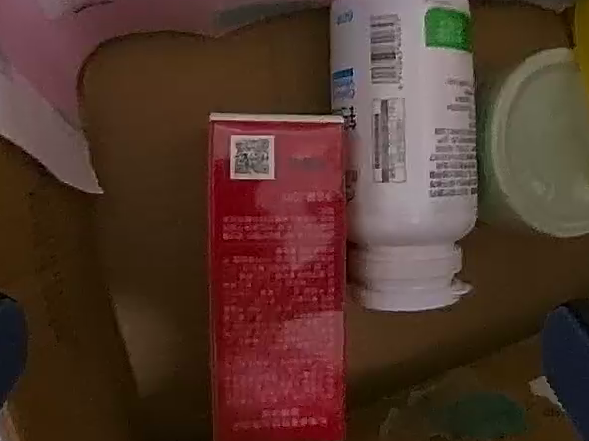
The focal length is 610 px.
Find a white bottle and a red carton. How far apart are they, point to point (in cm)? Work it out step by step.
White bottle: at (407, 133), depth ≈ 17.6 cm
Red carton: at (279, 283), depth ≈ 17.3 cm
Difference in the image plane ≈ 5.7 cm
Depth difference = 17.6 − 17.3 = 0.3 cm
Straight-line distance = √(difference in the image plane² + depth difference²) = √(5.7² + 0.3²) = 5.7 cm
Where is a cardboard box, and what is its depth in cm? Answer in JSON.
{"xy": [47, 304], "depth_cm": 14.1}
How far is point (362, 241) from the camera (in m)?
0.181
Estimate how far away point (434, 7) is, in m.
0.179
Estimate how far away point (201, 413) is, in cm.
20.1
